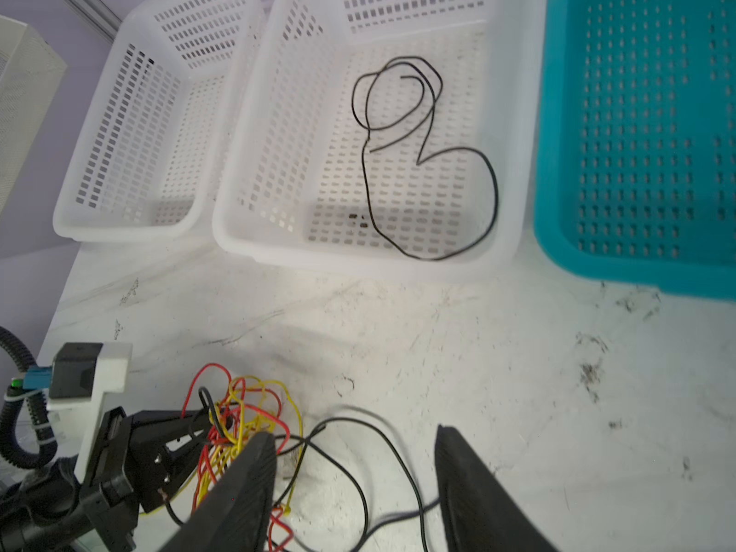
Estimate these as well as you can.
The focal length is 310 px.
Want the teal basket near (668,148) farther from the image centre? Push it from which side, right or left?
[a] right [b] left
b
Hit the teal basket near (668,148) sideways toward the farthest side edge of the frame. Which way is that, right or left?
[a] right [b] left
b
